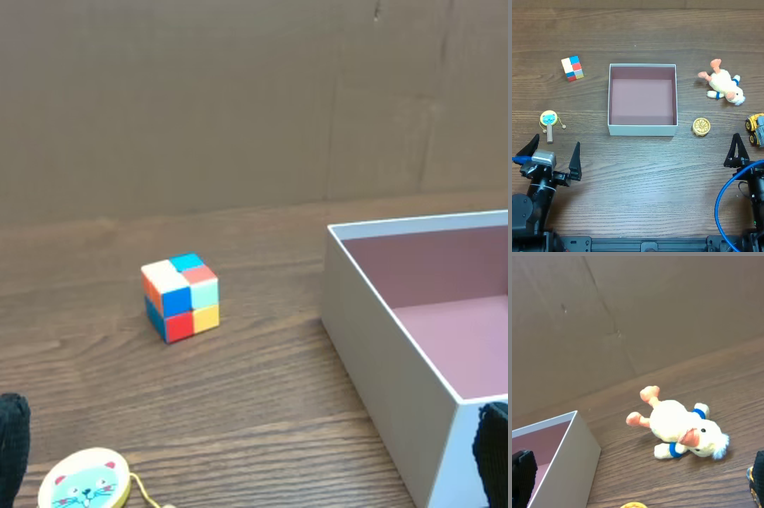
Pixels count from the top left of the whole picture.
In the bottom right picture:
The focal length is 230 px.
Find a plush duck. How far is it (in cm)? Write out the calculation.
Pixel: (681, 429)
Endpoints: (631, 412), (726, 448)
Apparent size = sqrt((726 - 631)^2 + (448 - 412)^2) = 102 px
Real size: about 15.3 cm
Distance = focal length * real size / apparent size = 230 * 15.3 / 102 = 34.5 cm
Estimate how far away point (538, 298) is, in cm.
56.0
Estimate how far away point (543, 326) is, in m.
0.591
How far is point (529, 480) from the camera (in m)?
0.091
